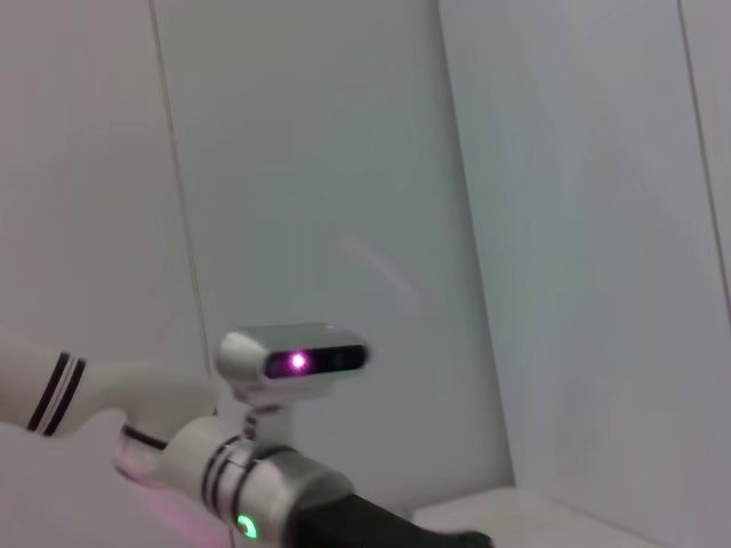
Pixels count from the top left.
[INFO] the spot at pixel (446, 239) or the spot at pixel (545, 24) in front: The spot at pixel (545, 24)
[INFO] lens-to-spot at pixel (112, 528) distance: 78 cm
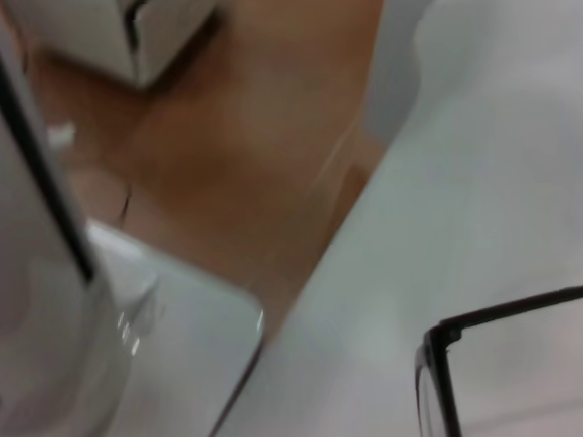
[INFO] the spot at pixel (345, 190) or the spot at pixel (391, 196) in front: The spot at pixel (391, 196)
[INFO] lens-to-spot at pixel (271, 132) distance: 141 cm
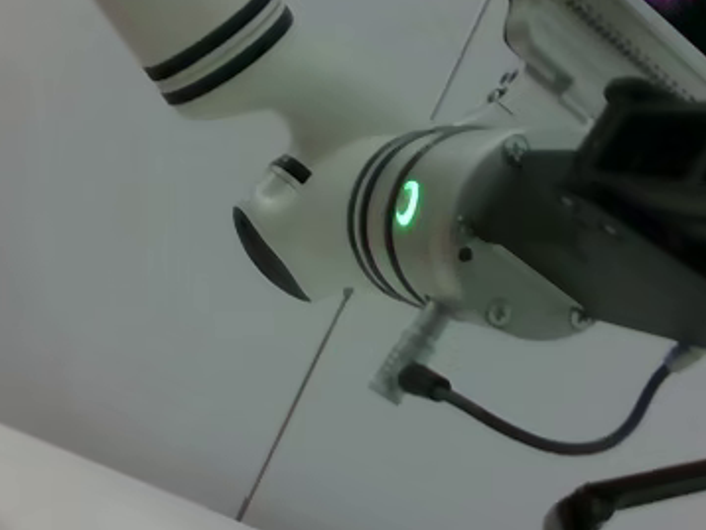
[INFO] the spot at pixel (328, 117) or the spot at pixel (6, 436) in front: The spot at pixel (328, 117)
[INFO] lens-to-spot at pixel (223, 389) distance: 75 cm
